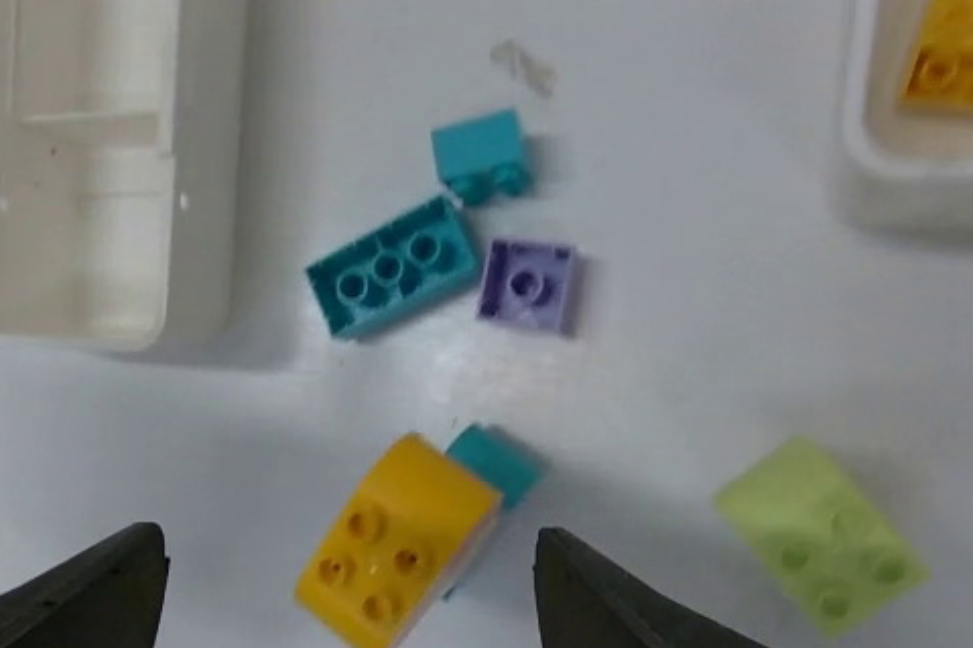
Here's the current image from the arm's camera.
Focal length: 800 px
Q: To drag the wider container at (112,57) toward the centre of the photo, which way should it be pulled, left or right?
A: right
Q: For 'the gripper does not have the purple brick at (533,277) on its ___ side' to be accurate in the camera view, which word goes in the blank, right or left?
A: left
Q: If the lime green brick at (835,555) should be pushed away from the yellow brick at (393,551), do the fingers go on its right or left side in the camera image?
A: left
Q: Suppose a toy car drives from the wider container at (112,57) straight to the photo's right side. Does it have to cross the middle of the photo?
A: yes
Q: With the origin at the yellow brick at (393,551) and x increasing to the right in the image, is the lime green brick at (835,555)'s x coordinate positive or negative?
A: positive
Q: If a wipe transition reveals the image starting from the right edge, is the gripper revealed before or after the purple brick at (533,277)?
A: after
